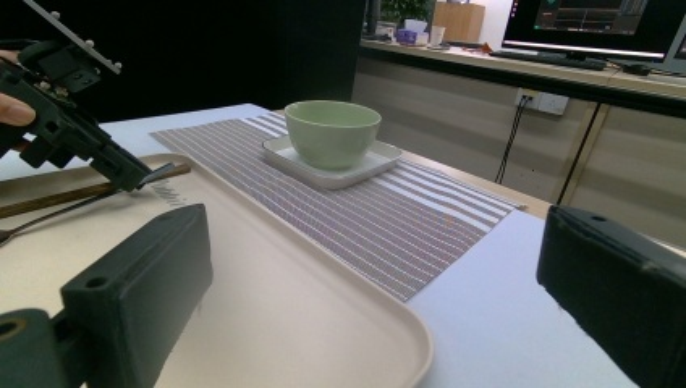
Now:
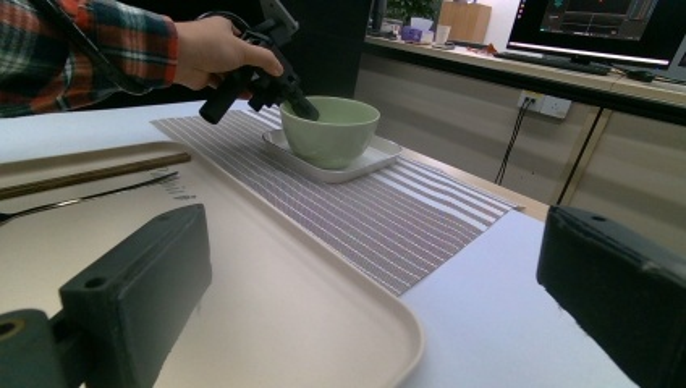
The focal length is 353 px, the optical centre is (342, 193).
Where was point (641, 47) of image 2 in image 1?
[636, 41]
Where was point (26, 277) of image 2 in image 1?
[29, 296]
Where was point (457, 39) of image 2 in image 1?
[451, 40]
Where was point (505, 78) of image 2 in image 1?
[501, 77]
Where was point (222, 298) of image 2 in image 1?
[227, 310]
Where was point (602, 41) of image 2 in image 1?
[597, 36]
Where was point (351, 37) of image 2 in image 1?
[347, 42]
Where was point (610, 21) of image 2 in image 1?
[604, 17]
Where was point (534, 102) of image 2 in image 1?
[531, 100]
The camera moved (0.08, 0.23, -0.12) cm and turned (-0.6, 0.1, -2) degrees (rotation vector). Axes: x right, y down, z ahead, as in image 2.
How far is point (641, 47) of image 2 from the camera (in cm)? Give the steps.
In image 1: (636, 41)
Lens distortion: small
With the camera's turn undone = (636, 41) rotated by (0.6, -0.1, 2) degrees = (641, 47)
Shift in x = 641 - 641 = 0 px, too small to triangulate
Depth by eye ≈ 137.9 cm
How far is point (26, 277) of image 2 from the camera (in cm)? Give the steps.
In image 1: (29, 296)
Lens distortion: small
With the camera's turn undone = (29, 296) rotated by (0.6, -0.1, 2) degrees = (25, 281)
Shift in y = 281 - 277 = 4 px, too small to triangulate
Depth by eye ≈ 22.7 cm
